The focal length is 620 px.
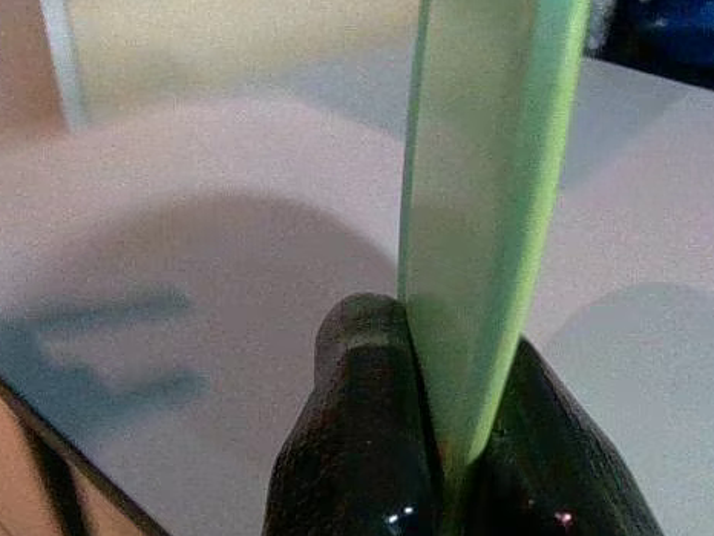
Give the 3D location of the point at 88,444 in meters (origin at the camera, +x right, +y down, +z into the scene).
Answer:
(-0.095, 0.063, 0.218)

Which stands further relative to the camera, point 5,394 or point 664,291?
point 664,291

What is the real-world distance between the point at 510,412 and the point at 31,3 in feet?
1.639

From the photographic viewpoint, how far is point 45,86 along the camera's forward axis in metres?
0.485

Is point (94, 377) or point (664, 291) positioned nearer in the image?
point (94, 377)

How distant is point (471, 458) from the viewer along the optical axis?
63 millimetres

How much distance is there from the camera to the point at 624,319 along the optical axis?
0.977 feet

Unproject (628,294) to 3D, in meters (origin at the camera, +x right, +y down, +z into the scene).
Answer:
(0.141, 0.014, 0.316)

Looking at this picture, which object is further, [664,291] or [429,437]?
[664,291]

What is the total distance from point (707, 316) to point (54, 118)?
0.482 metres

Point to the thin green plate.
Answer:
(494, 146)

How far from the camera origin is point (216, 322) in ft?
0.912

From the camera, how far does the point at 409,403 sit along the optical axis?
6.5cm

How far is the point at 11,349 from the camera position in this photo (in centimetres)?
25.6

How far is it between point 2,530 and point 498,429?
1.066 meters

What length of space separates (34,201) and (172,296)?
130 millimetres

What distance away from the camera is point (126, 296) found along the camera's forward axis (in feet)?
0.950

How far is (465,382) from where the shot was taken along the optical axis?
0.060 metres
